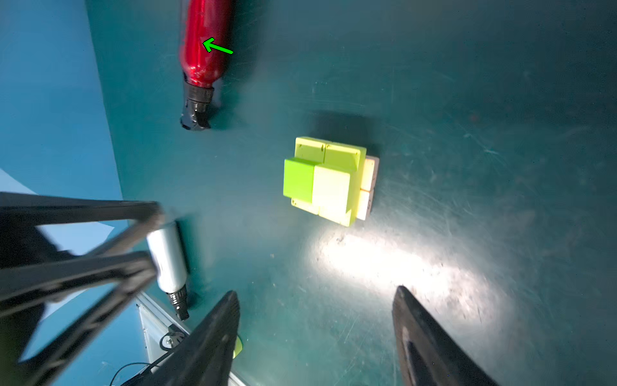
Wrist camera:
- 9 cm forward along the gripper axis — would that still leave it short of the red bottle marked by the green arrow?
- Yes.
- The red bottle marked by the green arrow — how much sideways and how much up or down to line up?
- 10.4 cm to the left and 10.2 cm up.
